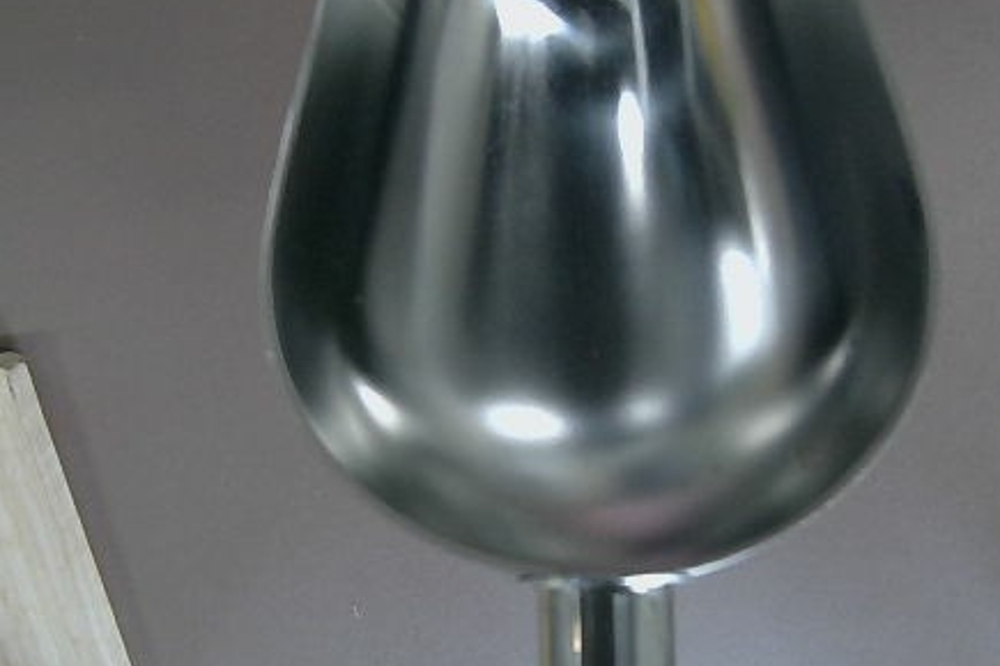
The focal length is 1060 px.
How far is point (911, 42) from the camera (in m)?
0.362
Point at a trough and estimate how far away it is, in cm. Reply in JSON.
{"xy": [596, 226], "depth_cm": 13.1}
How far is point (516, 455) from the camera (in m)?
0.126
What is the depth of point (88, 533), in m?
0.404
